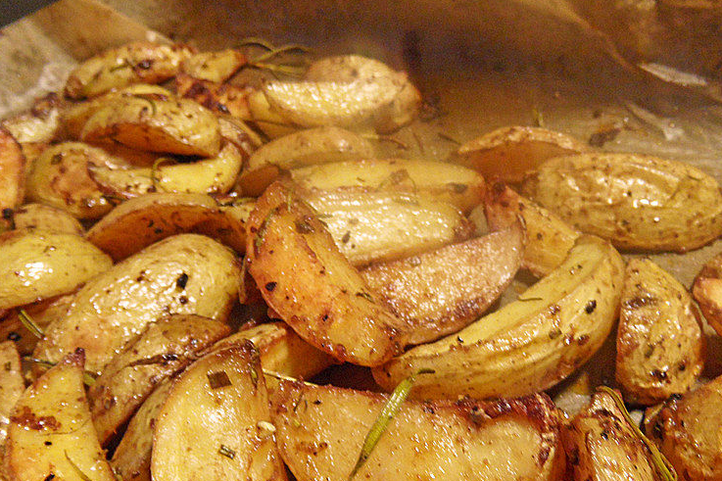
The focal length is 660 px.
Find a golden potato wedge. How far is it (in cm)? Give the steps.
Position in the image: (423, 457)
Edge pixels: (279, 443), (561, 475)
Size in the image = √((561 - 279)² + (475 - 443)²) = 284 px
Actual size ≈ 6.5 cm
Depth = focal length · actual size / size in the image = 660 · 6.5 / 284 = 15.1 cm
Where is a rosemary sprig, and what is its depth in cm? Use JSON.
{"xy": [385, 418], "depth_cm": 15.2}
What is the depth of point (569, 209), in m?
0.212
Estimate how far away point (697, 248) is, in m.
0.216
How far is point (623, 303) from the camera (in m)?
0.180
